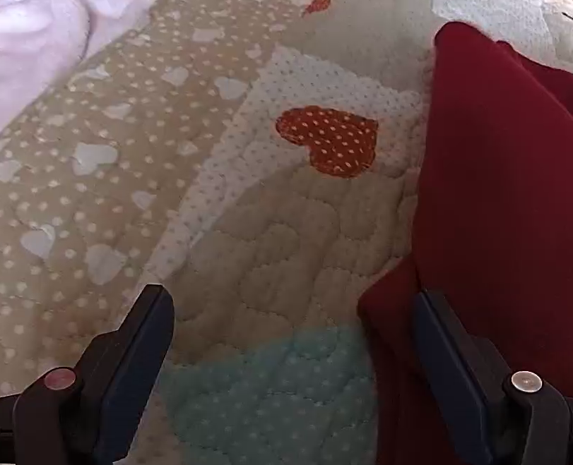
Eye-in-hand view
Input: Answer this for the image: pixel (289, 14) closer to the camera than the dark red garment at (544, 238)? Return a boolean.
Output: false
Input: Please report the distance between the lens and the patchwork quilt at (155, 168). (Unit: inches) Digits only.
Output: 5.9
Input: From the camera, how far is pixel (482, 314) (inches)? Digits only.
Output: 4.9
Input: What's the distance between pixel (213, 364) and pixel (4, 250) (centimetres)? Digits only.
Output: 7.9
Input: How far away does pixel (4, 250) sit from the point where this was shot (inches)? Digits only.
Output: 4.8
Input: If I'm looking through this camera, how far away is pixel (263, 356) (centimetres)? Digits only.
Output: 12.1
